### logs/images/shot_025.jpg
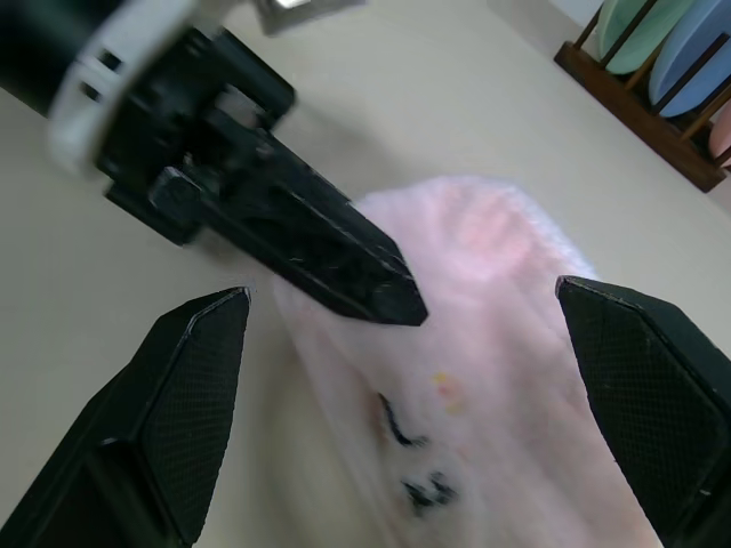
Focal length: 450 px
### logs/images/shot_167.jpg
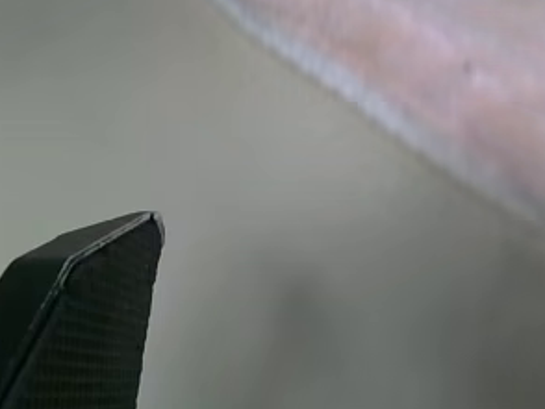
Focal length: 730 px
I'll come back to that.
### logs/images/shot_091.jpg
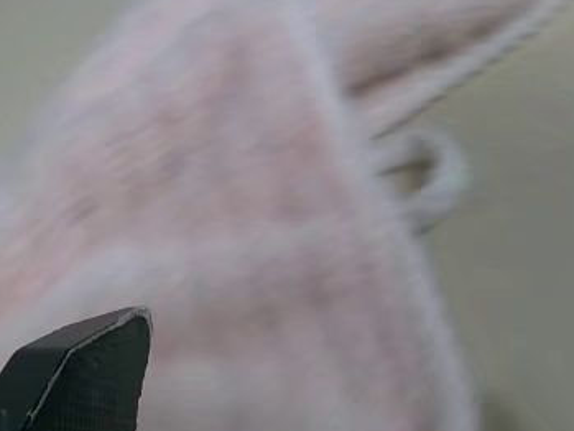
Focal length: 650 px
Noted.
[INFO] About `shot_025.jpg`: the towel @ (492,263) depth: 17.1 centimeters.
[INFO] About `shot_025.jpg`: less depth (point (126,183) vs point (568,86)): Point (126,183).
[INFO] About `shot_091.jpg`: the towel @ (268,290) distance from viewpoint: 14.8 centimeters.
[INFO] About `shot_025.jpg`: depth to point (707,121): 38.2 centimeters.
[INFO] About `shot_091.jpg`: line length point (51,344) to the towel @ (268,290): 7.3 centimeters.
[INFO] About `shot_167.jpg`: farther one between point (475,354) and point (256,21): Point (256,21).
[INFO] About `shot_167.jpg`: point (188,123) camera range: 18.1 centimeters.
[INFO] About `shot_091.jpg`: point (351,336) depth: 13.6 centimeters.
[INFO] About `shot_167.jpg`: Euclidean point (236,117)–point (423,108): 4.6 centimeters.
